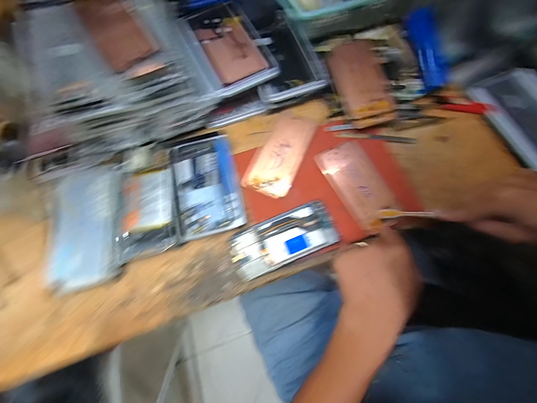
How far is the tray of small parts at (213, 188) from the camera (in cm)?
38.3
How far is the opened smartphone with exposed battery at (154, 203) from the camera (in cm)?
37.1
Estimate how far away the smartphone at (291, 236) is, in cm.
34.9
